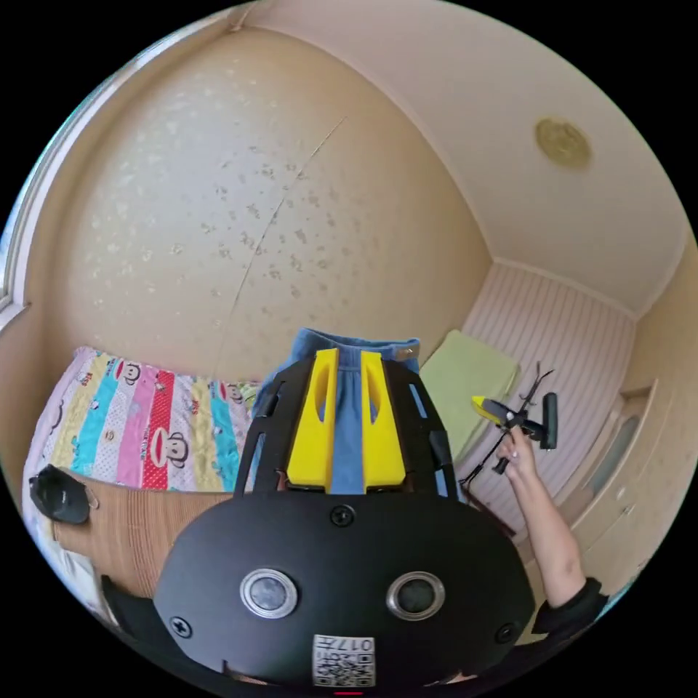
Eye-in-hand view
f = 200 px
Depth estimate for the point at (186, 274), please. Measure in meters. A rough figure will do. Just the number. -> 0.85
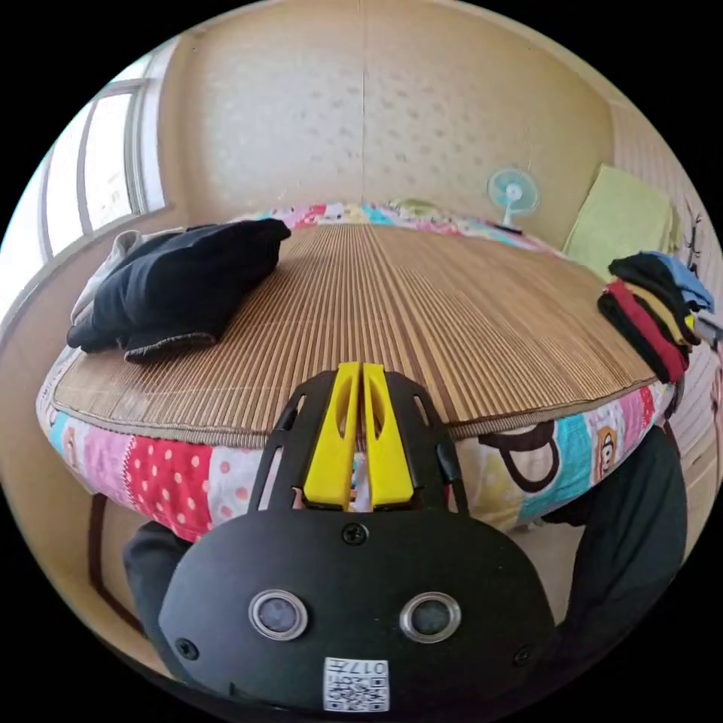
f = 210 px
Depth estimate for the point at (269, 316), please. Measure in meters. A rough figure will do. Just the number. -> 0.25
